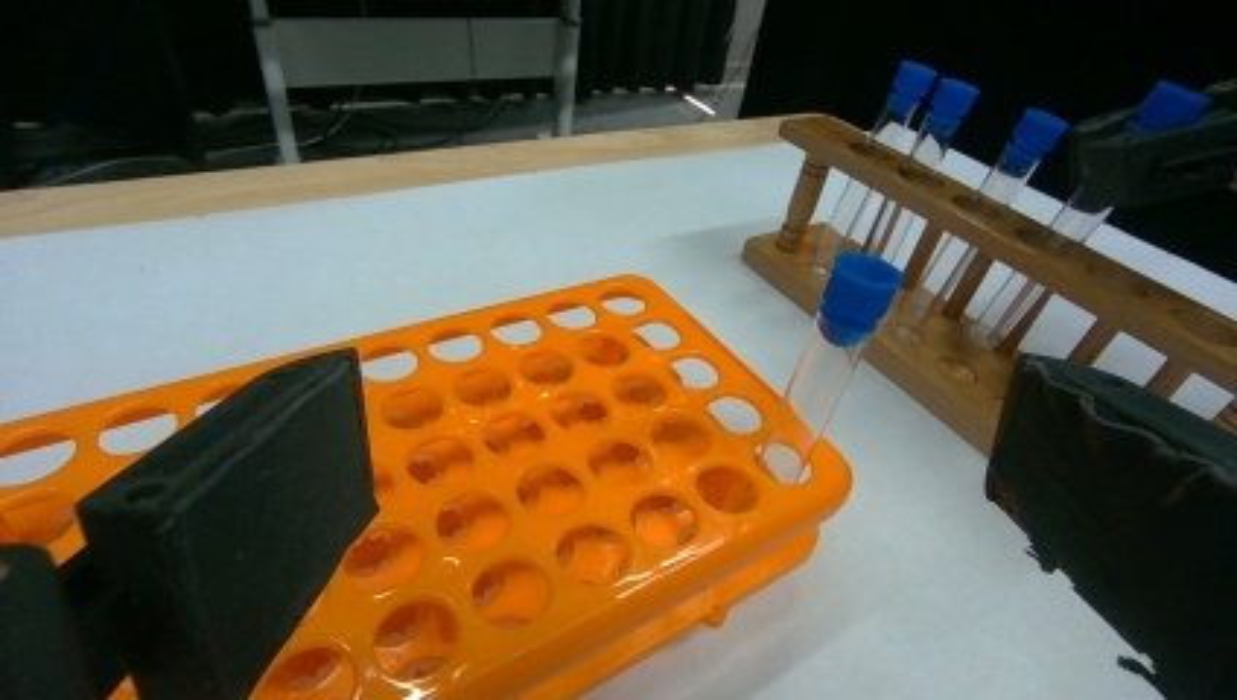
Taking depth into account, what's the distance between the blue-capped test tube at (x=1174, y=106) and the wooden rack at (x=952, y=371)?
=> 130 millimeters
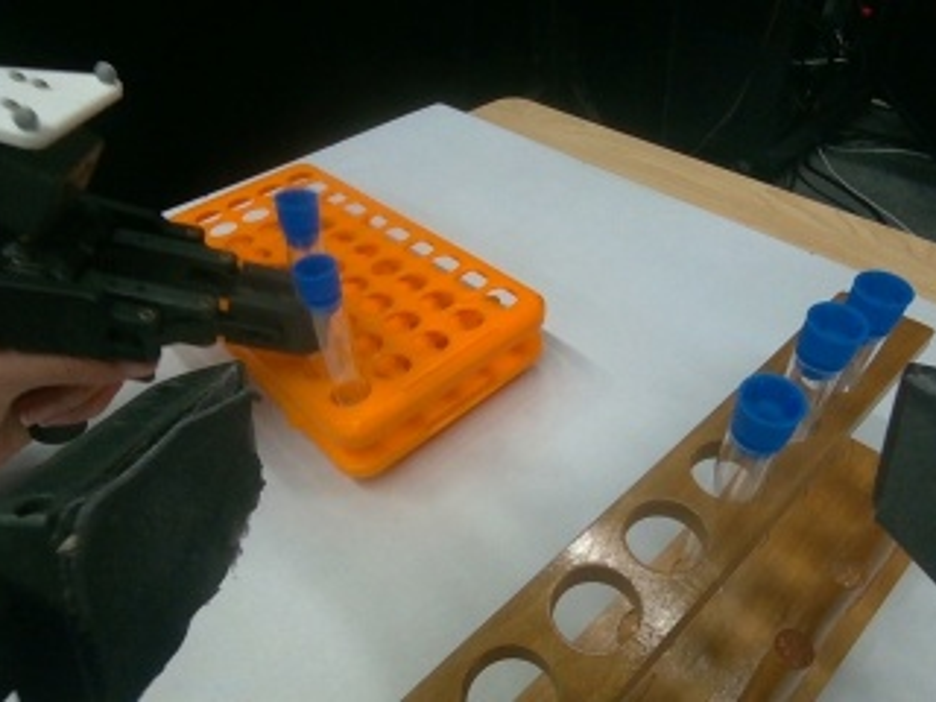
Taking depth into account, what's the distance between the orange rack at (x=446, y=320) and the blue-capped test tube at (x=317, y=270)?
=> 86 millimeters
